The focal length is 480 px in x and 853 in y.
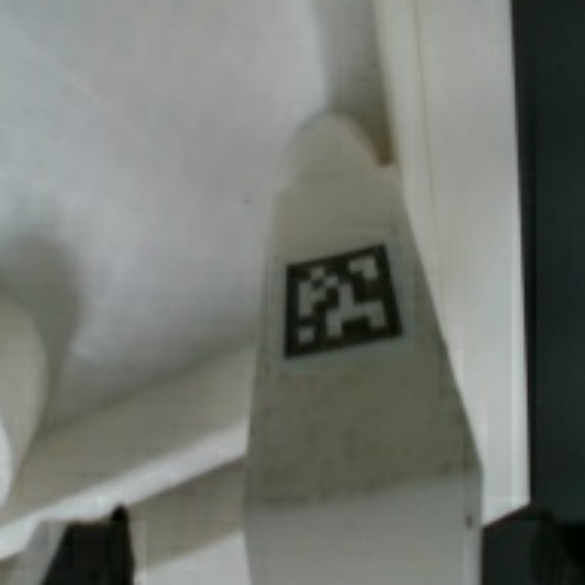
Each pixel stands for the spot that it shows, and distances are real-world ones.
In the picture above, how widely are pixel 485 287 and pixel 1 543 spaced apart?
0.15m

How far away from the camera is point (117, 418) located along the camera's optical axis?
17.1 centimetres

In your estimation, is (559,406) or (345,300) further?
(559,406)

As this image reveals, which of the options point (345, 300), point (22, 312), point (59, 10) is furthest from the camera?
point (22, 312)

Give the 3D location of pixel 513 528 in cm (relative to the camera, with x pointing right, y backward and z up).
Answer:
(8.9, -19.4, -5.4)

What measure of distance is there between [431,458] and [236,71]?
102mm

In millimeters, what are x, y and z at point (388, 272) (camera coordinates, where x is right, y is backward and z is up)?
(19, -97, 2)

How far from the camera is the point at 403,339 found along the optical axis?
0.08 m

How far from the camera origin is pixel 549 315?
0.17 m

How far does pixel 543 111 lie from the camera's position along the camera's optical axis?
15.0cm

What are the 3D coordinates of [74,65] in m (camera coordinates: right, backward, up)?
(-0.065, -0.146, 0.038)

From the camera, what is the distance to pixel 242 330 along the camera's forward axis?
16.9 centimetres

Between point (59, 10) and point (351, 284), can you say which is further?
point (59, 10)

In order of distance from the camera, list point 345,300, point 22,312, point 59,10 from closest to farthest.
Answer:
point 345,300 < point 59,10 < point 22,312

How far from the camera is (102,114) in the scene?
15.0 centimetres

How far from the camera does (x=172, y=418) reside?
0.536 ft

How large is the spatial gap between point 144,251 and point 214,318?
26 millimetres

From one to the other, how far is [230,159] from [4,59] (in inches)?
2.69

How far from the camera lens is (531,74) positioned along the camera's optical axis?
14.7 centimetres

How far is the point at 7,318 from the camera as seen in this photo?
0.525 ft

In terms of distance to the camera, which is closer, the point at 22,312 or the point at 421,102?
the point at 421,102

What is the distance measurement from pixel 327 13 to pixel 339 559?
0.10m

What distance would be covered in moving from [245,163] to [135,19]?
4.0 cm
